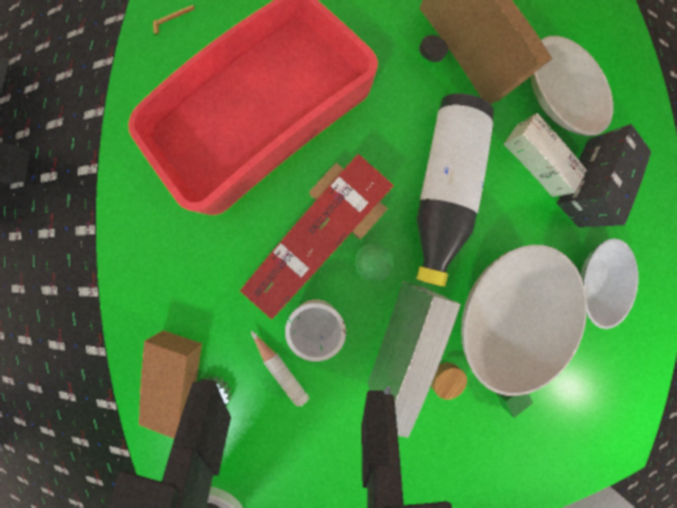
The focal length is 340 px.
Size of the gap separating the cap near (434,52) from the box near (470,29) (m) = 0.007 meters
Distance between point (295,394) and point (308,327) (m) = 0.078 meters
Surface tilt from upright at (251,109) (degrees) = 90°
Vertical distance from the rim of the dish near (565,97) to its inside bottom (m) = 0.037 meters
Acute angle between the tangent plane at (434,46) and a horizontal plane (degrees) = 1°
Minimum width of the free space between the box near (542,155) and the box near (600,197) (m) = 0.008 meters
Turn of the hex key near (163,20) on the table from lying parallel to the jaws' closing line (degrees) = 19°
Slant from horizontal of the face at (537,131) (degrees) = 0°
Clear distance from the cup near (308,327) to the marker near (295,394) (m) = 0.030 meters
